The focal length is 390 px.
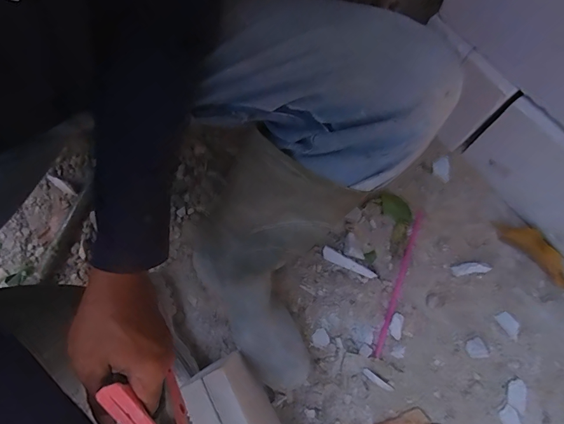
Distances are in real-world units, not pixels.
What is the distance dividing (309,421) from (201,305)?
0.250 metres

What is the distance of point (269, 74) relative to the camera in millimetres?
357

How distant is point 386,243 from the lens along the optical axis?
669 millimetres

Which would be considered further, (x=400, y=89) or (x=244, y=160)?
(x=244, y=160)

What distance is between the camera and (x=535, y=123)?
512 mm

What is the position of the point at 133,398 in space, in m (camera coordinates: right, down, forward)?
(-0.121, 0.150, 0.308)

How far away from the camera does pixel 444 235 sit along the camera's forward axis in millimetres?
681

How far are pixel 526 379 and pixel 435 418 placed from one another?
5.77 inches

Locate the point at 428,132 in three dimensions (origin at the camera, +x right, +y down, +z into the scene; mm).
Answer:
(124, -68, 337)

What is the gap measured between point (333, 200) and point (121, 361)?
258 mm

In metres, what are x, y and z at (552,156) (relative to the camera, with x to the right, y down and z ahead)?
(0.345, -0.072, 0.522)

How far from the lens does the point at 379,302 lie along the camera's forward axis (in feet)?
2.112

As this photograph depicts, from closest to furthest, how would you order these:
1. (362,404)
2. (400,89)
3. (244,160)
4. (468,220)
(400,89), (244,160), (362,404), (468,220)

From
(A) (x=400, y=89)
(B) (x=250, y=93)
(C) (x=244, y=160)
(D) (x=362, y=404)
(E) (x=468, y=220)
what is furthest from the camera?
(E) (x=468, y=220)

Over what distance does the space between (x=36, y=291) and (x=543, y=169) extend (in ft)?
2.304

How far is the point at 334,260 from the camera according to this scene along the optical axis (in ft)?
2.163

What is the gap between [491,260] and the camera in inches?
25.81

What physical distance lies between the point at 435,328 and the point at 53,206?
2.280 feet

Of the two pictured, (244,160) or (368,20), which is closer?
(368,20)

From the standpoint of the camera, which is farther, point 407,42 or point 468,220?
point 468,220

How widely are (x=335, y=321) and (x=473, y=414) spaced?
0.758ft

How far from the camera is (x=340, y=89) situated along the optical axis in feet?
1.062

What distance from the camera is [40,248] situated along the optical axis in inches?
26.97
